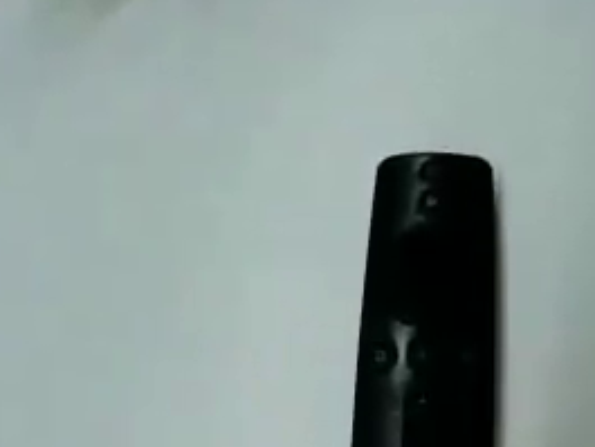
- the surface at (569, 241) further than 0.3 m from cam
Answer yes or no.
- no
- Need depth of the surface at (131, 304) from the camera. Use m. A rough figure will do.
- The depth at the surface at (131, 304) is 0.17 m.
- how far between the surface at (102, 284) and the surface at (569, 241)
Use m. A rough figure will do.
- The direct distance between the surface at (102, 284) and the surface at (569, 241) works out to 0.17 m.
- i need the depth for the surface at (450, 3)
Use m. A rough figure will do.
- The surface at (450, 3) is at a depth of 0.21 m.
